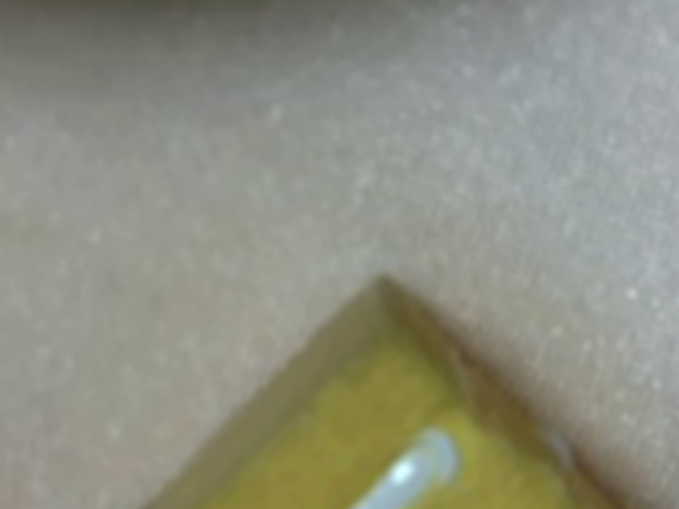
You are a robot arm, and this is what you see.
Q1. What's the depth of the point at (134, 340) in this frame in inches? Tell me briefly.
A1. 4.7 inches, roughly.

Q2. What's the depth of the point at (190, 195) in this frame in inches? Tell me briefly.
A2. 4.7 inches, roughly.

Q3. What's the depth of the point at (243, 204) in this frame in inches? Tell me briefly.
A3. 4.7 inches, roughly.

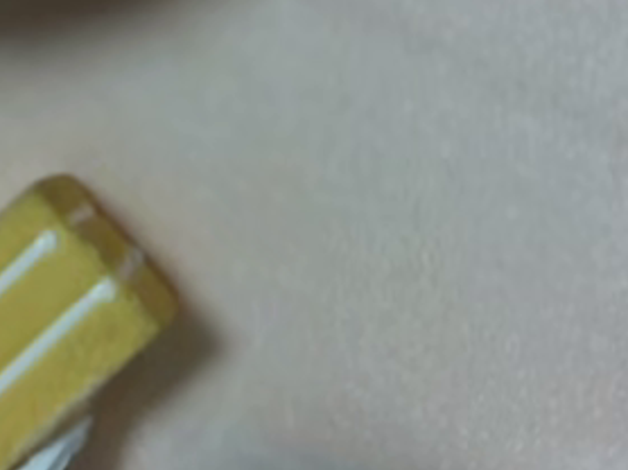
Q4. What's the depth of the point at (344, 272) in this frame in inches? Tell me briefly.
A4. 9.5 inches, roughly.

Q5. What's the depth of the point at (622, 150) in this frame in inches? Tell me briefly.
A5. 9.4 inches, roughly.

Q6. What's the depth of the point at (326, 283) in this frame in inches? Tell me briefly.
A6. 9.6 inches, roughly.

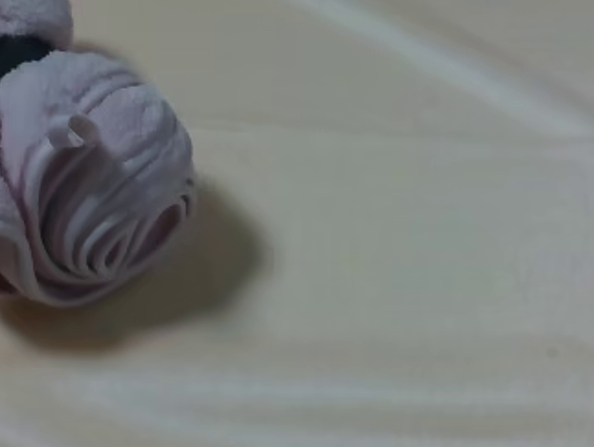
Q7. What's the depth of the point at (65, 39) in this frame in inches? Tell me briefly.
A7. 19.1 inches, roughly.

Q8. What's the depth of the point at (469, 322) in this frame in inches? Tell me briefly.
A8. 17.9 inches, roughly.

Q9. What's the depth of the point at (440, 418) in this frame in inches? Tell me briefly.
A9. 16.8 inches, roughly.

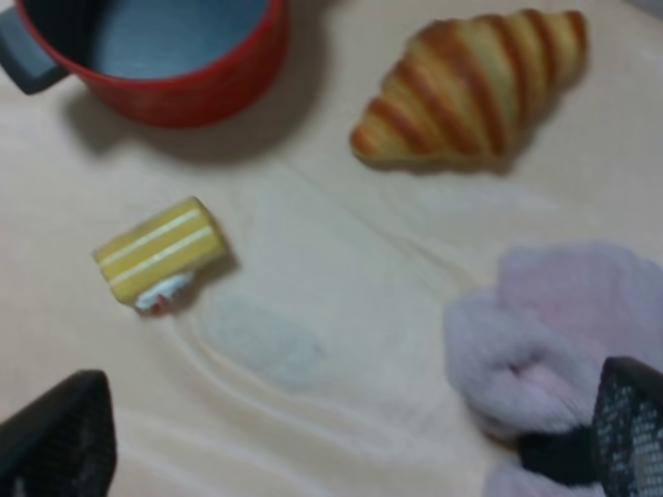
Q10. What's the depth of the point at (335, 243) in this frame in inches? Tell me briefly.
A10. 14.4 inches, roughly.

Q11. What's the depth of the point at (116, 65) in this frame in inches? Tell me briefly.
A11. 15.2 inches, roughly.

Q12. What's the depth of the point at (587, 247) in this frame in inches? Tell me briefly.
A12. 11.4 inches, roughly.

